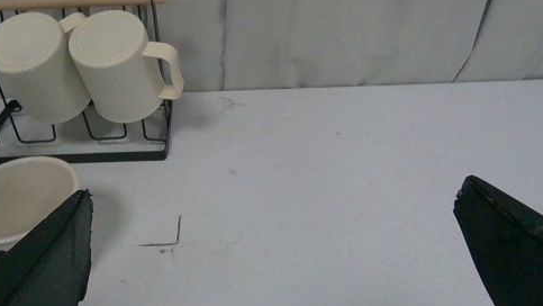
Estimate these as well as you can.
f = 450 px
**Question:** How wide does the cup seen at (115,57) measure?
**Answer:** approximately 8.8 cm

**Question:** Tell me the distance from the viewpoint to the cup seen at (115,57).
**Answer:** approximately 41.7 cm

